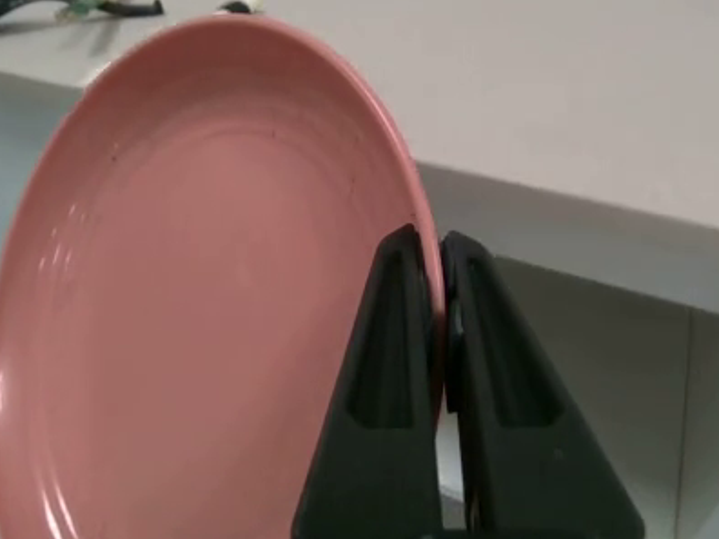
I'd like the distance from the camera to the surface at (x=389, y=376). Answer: 0.084 m
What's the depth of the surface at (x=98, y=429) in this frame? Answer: 0.178 m
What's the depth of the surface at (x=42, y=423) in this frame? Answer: 0.183 m
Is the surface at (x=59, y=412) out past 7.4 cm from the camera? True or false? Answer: true
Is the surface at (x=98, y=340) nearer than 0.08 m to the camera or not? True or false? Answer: false
